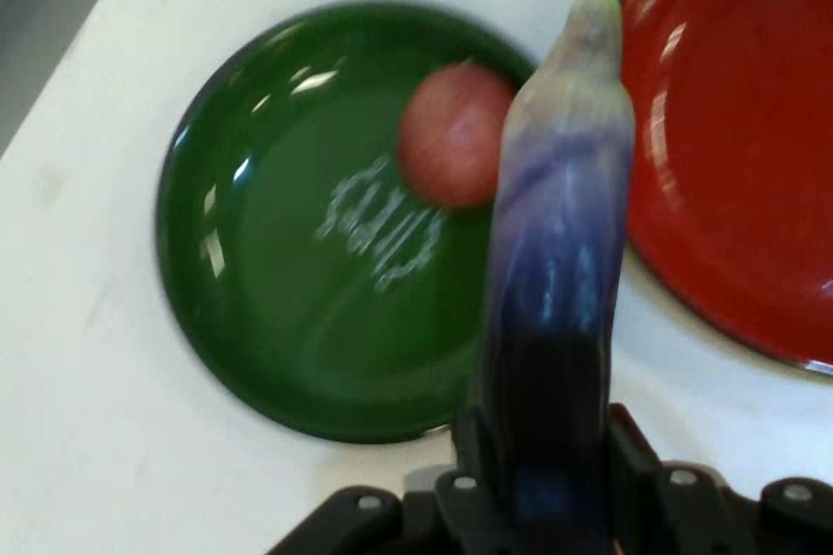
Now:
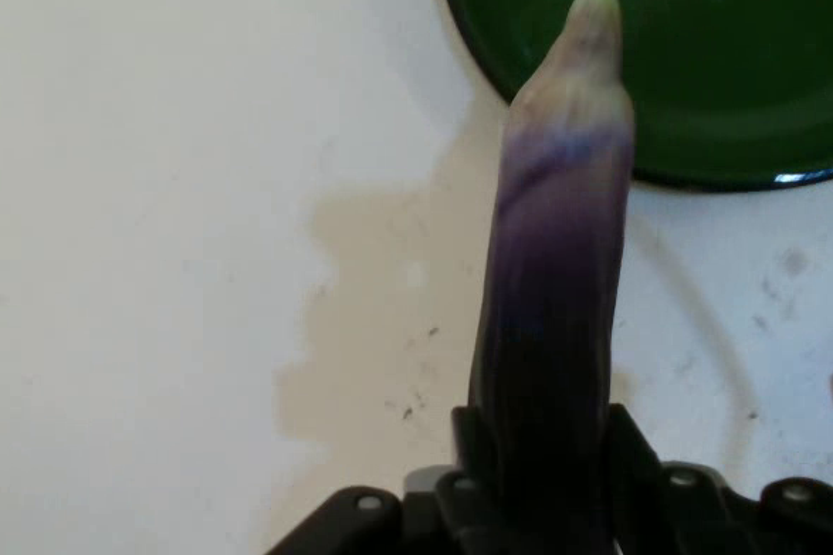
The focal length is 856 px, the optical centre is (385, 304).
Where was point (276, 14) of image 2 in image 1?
[76, 384]
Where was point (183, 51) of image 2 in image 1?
[13, 430]
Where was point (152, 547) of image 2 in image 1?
out of view
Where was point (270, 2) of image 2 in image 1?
[70, 375]
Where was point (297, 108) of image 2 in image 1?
[107, 452]
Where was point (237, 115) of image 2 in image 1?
[63, 469]
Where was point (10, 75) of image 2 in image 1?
out of view
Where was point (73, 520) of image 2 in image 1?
out of view
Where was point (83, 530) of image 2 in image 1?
out of view
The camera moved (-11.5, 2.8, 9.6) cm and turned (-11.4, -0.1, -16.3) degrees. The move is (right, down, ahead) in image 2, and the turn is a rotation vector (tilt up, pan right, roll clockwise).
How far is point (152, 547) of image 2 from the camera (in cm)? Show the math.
Same point in image 1: out of view, so can't triangulate
Estimated depth ≈ 39.5 cm
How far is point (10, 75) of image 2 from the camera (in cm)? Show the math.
Same point in image 1: out of view, so can't triangulate
Estimated depth ≈ 41.6 cm
